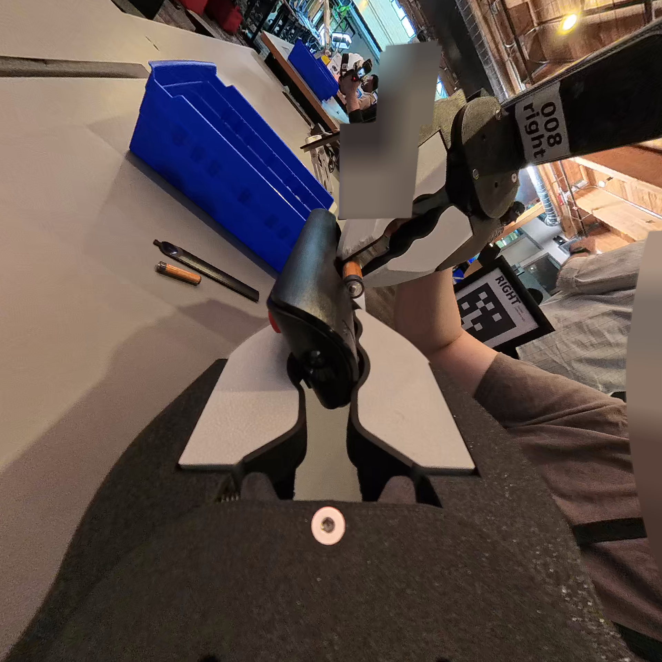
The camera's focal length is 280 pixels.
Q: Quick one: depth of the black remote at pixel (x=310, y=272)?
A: 9.3cm
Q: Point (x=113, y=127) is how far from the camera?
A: 34.6cm
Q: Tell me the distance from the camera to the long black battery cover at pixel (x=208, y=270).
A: 33.6cm
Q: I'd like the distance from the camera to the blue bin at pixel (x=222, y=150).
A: 33.5cm
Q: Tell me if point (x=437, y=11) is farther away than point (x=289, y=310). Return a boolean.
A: true
